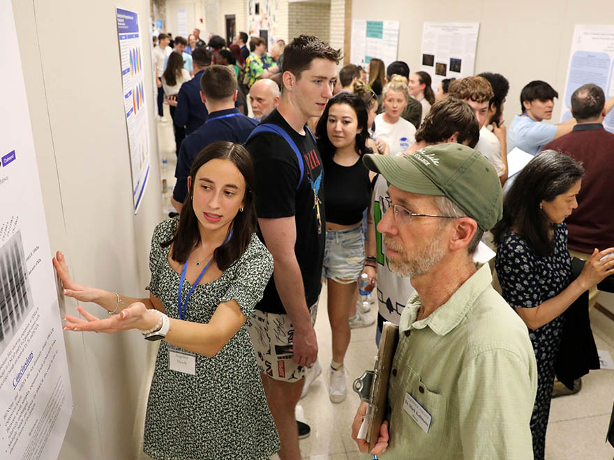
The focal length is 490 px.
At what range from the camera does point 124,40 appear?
8.56ft

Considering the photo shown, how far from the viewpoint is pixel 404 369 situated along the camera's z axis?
4.31 ft

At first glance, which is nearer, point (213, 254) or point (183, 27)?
point (213, 254)

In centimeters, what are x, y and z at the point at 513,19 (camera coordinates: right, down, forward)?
(232, -237, 540)

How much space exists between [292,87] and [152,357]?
2.26m

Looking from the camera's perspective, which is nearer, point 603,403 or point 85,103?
point 85,103

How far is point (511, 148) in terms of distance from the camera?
460cm

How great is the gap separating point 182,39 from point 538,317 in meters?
10.7

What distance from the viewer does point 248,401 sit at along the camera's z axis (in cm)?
189

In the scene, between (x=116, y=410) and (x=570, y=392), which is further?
(x=570, y=392)

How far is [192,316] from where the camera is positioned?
168cm

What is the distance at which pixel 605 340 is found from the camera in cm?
388

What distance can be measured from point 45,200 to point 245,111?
6433mm

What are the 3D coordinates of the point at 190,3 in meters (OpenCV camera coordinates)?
(-5.74, -11.16, 24.40)

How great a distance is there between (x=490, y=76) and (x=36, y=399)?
14.9 feet

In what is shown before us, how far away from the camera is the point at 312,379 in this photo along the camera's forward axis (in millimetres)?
3027

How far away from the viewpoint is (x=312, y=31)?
1426cm

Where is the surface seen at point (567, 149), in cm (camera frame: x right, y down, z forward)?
(184, -57, 337)

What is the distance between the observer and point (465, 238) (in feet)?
3.98

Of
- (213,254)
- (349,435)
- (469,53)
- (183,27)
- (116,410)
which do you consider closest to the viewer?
(213,254)

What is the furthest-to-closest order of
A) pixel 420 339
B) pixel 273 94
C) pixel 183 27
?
pixel 183 27 > pixel 273 94 > pixel 420 339

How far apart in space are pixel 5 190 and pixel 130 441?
1.93 metres

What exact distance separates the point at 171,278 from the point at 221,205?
31cm
